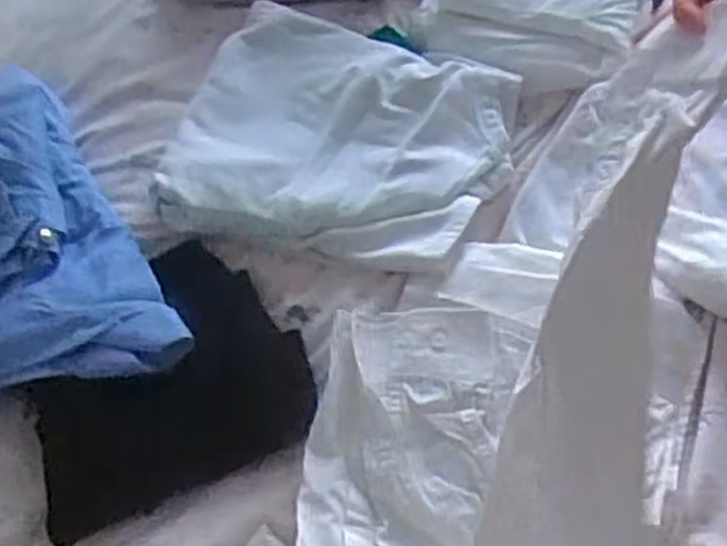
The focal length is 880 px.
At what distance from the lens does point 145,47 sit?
94.6 centimetres

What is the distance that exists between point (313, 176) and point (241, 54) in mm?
159

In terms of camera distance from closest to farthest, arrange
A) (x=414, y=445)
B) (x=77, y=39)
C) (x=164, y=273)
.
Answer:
(x=414, y=445)
(x=164, y=273)
(x=77, y=39)

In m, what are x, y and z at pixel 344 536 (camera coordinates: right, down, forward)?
(-0.014, 0.202, 0.689)

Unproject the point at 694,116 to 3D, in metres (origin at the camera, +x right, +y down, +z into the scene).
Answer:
(0.197, -0.093, 0.519)

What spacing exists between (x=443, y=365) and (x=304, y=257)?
7.23 inches

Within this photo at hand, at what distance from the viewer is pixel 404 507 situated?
700mm

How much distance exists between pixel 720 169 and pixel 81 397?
58.3 cm

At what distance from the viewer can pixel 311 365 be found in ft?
2.604

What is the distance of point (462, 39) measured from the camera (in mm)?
894

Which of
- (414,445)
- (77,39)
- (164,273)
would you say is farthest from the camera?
(77,39)

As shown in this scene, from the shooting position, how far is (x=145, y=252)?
2.764 ft

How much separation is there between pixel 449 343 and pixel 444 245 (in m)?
0.089

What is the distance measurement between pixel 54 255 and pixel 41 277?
0.026 metres

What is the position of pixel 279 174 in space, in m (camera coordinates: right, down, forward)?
(-0.079, -0.093, 0.833)

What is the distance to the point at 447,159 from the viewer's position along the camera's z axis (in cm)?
82.0

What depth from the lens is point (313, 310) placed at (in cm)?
81.6

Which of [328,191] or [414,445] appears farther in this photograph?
[328,191]

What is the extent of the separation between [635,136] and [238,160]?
1.317 ft

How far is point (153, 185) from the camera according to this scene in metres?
0.850

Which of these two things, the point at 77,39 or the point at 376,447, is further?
the point at 77,39

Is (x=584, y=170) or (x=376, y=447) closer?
(x=376, y=447)

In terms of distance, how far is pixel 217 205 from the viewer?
32.17 inches
